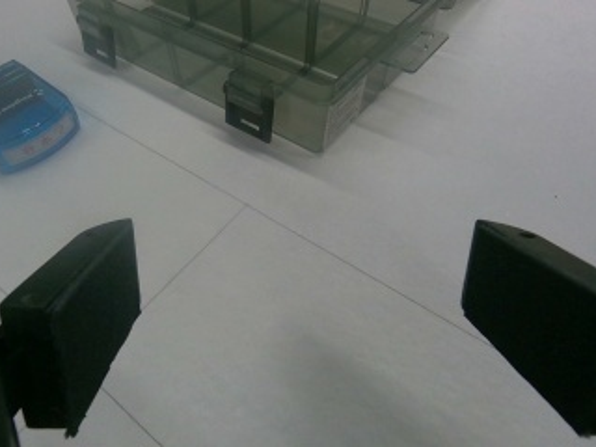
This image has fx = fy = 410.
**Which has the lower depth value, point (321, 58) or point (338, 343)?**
Of point (321, 58) and point (338, 343), the one in front from the camera's view is point (338, 343).

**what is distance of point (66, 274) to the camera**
Looking through the camera, point (66, 274) is about 6.7 cm away.

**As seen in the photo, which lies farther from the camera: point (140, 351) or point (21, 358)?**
Of point (140, 351) and point (21, 358), the more distant from the viewpoint is point (140, 351).

